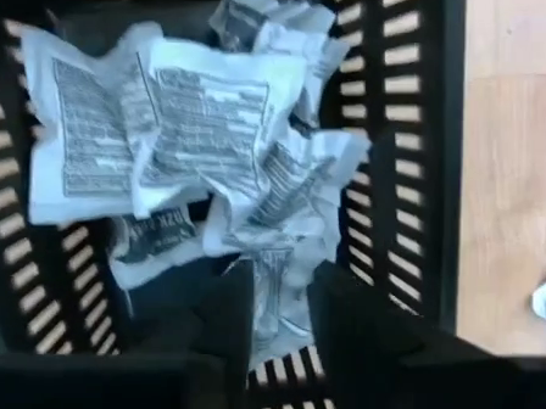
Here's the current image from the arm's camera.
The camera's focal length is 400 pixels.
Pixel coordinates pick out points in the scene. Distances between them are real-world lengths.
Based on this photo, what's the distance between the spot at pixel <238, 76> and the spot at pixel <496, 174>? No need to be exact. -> approx. 0.11 m
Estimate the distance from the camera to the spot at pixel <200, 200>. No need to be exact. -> approx. 0.12 m
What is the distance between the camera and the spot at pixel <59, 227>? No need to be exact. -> approx. 0.11 m
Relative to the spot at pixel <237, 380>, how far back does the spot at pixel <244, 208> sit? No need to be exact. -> approx. 0.05 m
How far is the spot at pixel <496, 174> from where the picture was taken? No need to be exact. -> approx. 0.15 m
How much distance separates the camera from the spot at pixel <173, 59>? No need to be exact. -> approx. 0.11 m
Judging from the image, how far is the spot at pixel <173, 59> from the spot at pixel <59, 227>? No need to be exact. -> approx. 0.06 m
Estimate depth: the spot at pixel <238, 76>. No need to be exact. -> approx. 0.11 m
